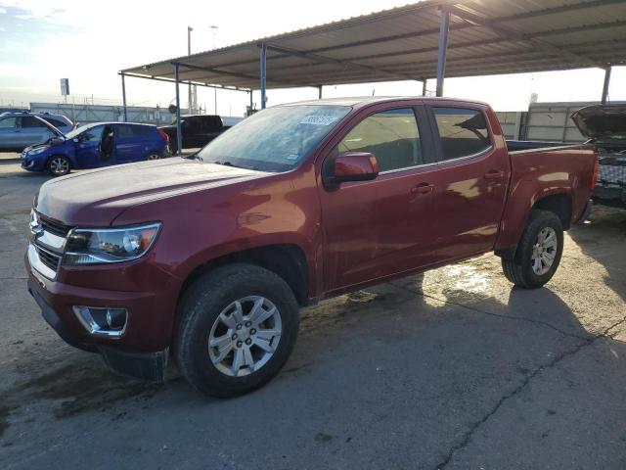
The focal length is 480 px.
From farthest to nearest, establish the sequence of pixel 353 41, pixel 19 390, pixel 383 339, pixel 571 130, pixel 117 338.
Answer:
pixel 571 130 → pixel 353 41 → pixel 383 339 → pixel 19 390 → pixel 117 338

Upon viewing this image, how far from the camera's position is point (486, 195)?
4.18 meters

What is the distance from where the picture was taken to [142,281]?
2.50 metres

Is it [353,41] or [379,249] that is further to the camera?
[353,41]

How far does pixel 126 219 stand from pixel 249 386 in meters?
1.26

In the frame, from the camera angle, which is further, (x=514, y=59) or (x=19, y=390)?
(x=514, y=59)

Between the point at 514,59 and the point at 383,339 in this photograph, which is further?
the point at 514,59

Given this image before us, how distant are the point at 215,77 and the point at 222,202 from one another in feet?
63.3

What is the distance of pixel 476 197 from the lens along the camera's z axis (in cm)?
410

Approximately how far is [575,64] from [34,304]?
14.7 metres

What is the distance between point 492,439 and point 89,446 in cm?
214

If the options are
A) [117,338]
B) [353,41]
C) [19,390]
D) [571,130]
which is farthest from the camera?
[571,130]

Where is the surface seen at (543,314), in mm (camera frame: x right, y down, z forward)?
(2060, 713, 4309)

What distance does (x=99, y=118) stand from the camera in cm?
3331

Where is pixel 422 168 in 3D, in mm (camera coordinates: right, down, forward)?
(844, -511, 3729)

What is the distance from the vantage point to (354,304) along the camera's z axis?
4.56 m

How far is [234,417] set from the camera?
278 centimetres

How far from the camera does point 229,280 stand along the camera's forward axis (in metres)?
2.76

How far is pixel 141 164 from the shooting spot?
397cm

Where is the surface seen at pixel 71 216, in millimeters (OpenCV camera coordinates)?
(-1309, -98, 2617)

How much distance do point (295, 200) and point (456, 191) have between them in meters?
1.57

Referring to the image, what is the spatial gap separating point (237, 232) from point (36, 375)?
69.4 inches

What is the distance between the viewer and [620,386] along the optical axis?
10.3ft
